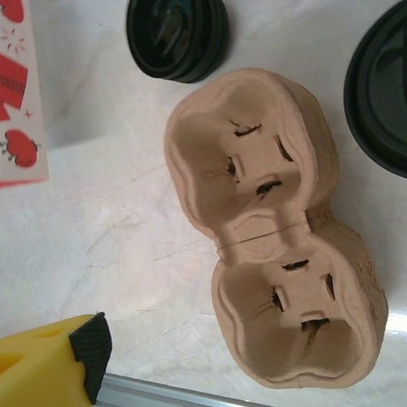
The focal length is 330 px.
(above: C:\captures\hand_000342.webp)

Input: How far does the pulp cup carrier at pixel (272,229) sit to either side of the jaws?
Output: Right 0.3 inches
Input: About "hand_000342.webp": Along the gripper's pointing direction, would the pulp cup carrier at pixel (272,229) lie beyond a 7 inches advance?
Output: Nope
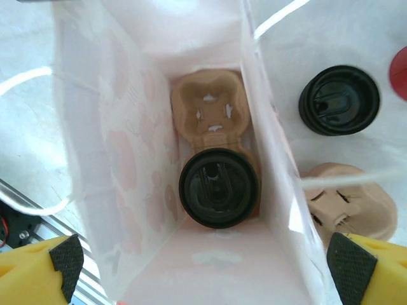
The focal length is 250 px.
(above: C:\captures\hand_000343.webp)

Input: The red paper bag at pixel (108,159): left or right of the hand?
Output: Left
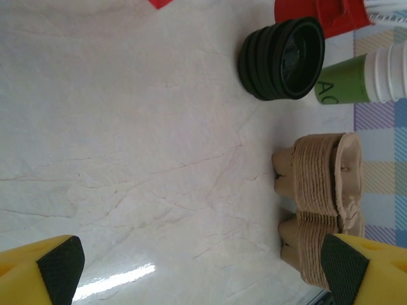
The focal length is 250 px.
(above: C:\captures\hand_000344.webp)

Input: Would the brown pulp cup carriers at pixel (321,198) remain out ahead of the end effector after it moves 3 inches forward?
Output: Yep
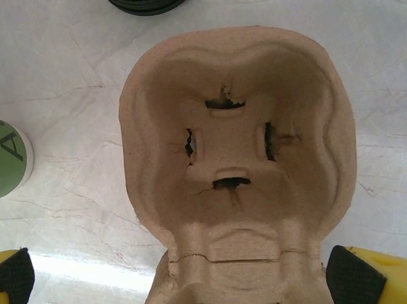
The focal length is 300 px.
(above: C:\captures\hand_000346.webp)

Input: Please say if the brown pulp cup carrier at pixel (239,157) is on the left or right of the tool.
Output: Right
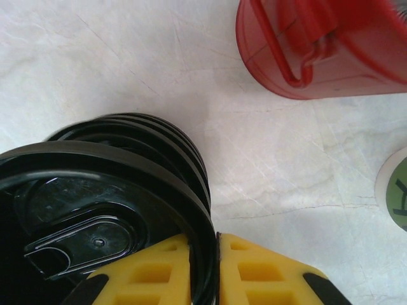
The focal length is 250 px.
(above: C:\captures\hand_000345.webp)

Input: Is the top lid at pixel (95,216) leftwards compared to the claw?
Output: Yep
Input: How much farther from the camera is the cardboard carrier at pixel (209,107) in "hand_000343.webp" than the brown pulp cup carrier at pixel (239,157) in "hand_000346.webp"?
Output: 8.4 inches
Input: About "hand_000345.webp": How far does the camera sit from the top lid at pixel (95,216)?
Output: Approx. 3.6 inches
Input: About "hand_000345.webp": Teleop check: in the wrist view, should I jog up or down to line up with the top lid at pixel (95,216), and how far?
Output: Up 0.4 inches
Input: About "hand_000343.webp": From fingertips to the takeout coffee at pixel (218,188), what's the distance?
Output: Approx. 7.0 inches
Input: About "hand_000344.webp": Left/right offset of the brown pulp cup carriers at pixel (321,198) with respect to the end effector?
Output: Right 5.8 inches
